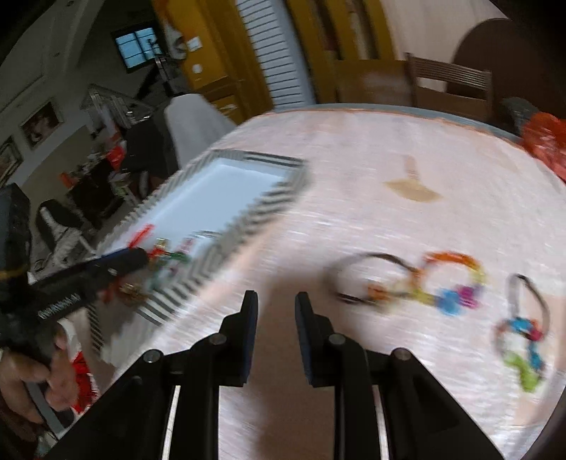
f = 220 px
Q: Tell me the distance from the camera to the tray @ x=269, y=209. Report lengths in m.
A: 0.235 m
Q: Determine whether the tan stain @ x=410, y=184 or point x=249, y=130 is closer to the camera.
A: the tan stain @ x=410, y=184
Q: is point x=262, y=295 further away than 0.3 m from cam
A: no
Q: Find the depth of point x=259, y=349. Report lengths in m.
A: 0.155 m
